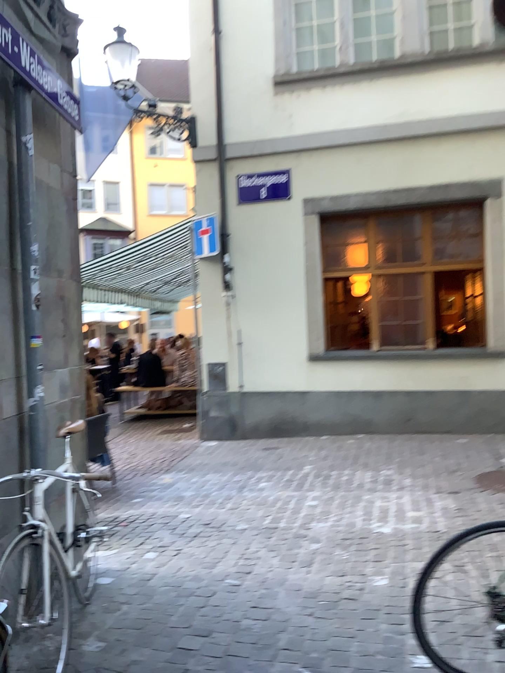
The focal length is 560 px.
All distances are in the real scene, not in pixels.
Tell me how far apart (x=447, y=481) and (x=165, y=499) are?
2.51 meters

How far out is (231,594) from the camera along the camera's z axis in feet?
9.77

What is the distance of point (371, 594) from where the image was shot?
2898 millimetres

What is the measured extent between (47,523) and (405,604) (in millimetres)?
1788

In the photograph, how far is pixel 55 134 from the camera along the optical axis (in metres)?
3.21

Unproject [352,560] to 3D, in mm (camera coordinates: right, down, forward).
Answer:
(606, 1386, 3357)

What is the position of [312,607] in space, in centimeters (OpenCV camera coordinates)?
(31, 139, 280)

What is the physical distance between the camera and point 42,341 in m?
3.05

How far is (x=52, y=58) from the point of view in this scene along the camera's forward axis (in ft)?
10.7

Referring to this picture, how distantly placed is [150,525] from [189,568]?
98 centimetres

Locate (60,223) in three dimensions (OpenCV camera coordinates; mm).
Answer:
(-1115, -617, 3266)

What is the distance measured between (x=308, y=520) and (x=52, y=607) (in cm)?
240

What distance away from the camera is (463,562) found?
3.19 meters

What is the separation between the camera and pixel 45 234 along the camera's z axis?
307 centimetres

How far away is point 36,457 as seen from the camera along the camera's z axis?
283 cm

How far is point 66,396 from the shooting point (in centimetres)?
318

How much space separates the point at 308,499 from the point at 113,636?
241 cm
